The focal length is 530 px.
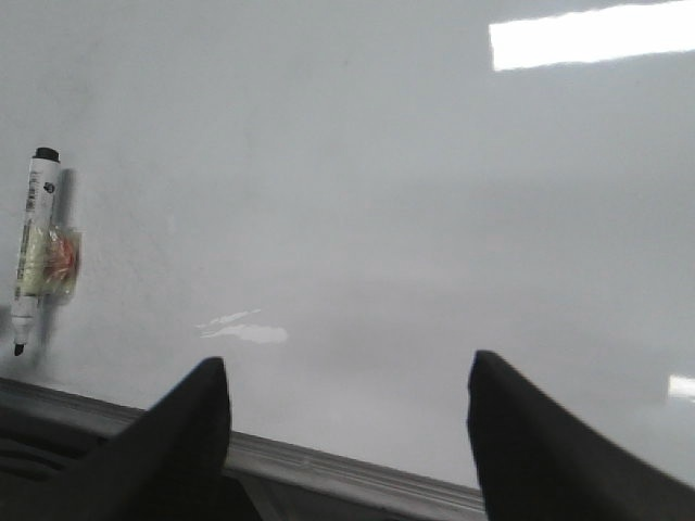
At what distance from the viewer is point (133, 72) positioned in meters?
0.36

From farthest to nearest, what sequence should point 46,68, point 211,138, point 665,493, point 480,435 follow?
point 46,68 > point 211,138 > point 480,435 > point 665,493

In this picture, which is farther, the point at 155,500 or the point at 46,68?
the point at 46,68

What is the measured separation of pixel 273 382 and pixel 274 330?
29mm

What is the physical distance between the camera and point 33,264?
352 millimetres

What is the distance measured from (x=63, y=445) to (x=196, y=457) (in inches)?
12.96

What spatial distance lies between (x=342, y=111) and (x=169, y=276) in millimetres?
150

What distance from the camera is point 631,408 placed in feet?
0.76

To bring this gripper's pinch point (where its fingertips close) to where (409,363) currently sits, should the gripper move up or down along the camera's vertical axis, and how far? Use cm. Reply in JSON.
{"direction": "down", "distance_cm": 2.6}

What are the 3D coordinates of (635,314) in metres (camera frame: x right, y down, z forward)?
(0.124, 0.028, 0.233)

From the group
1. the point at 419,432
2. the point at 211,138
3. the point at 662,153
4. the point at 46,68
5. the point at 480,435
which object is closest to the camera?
the point at 480,435

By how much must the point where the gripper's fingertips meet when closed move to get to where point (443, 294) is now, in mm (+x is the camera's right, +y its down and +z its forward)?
(46, -9, 151)

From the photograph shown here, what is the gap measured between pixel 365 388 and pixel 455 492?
0.07 metres

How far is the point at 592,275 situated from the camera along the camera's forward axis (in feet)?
0.79

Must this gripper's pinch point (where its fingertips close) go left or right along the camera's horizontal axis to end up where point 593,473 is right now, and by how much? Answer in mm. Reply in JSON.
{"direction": "right", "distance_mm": 31}

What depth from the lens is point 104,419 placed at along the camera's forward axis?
346 millimetres

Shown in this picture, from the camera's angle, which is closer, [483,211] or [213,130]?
[483,211]

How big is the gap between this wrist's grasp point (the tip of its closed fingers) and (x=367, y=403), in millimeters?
169

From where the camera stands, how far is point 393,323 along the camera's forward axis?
0.28m

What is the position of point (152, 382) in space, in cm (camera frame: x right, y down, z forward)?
(-12.5, 8.4, 33.5)

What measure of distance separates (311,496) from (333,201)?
0.16 m

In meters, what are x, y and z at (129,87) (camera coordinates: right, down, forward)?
(-0.152, -0.110, 0.366)

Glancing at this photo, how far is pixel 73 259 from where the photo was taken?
367 millimetres

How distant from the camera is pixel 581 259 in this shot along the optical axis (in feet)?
0.80

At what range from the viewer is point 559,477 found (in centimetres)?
7.2

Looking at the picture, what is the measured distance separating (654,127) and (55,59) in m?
0.40

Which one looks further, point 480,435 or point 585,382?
point 585,382
